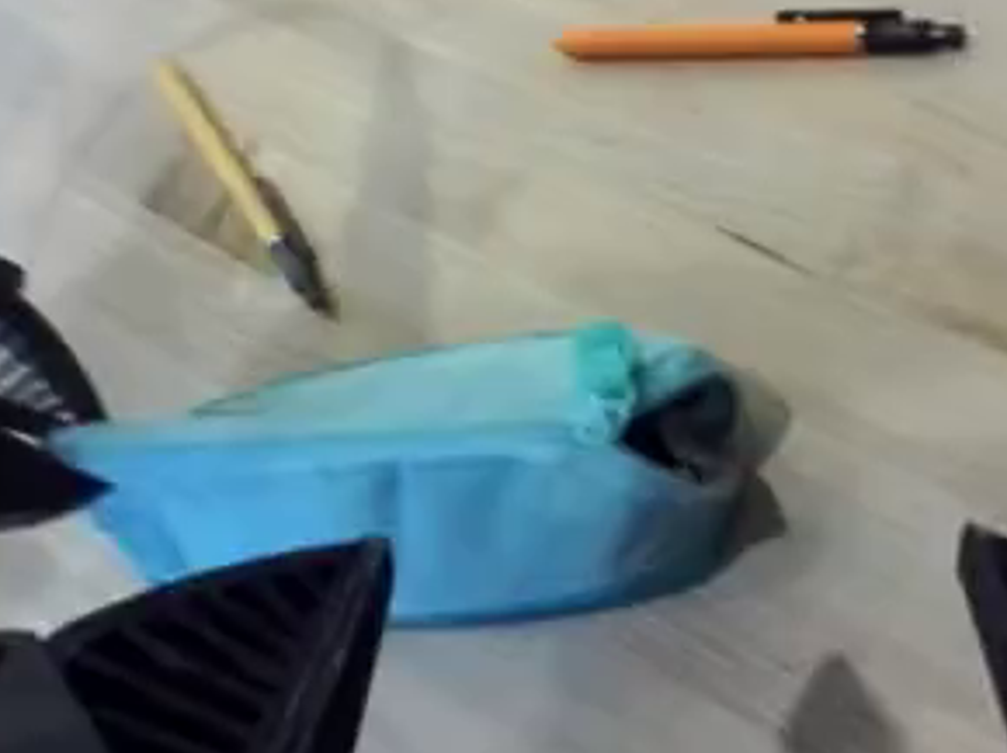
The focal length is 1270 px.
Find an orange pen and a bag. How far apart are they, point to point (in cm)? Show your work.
Orange pen: at (810, 32), depth ≈ 42.3 cm
Bag: at (533, 456), depth ≈ 33.5 cm
Gap in the image plane ≈ 16.4 cm
Depth gap = 42.3 - 33.5 = 8.8 cm
Straight-line distance = √(gap in the image plane² + depth gap²) = √(16.4² + 8.8²) = 18.6 cm
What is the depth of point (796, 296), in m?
0.413
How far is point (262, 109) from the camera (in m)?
0.510
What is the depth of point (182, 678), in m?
0.148
